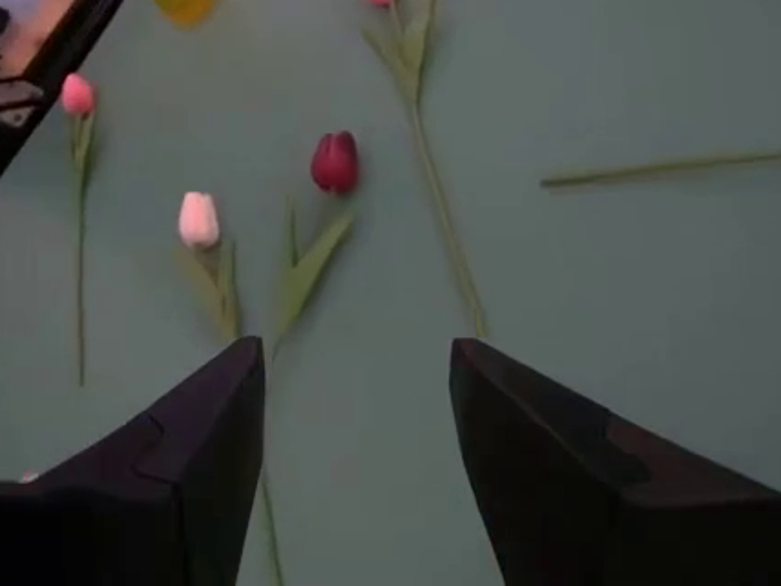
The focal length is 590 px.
> in the photo, does the green stem @ x=705, y=163 have to go down or up to get to the green leaf @ x=303, y=276?
down
> What lateral direction should the gripper take to retreat from the green leaf @ x=303, y=276?
right
> Based on the image, should the gripper go right or left to line up with the green stem @ x=705, y=163?
right
